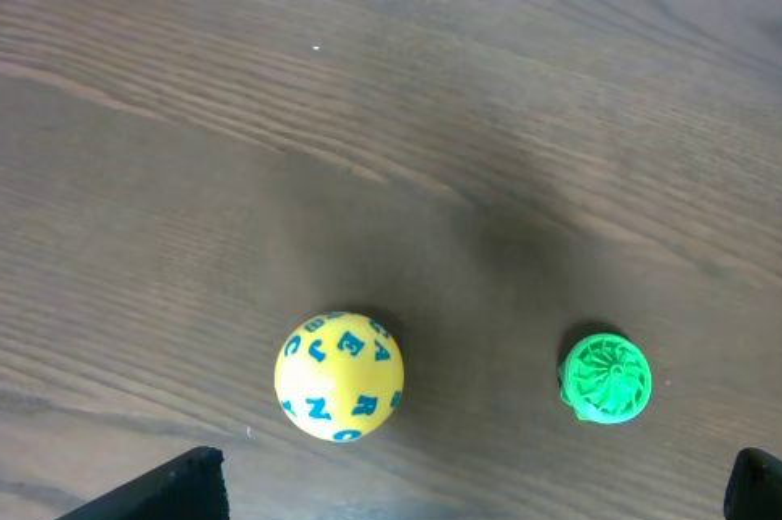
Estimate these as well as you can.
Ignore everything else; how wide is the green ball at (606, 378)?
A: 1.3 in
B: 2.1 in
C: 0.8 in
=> B
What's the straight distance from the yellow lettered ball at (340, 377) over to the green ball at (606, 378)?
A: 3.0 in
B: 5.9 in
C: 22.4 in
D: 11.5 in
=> B
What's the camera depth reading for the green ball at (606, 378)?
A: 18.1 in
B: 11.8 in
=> B
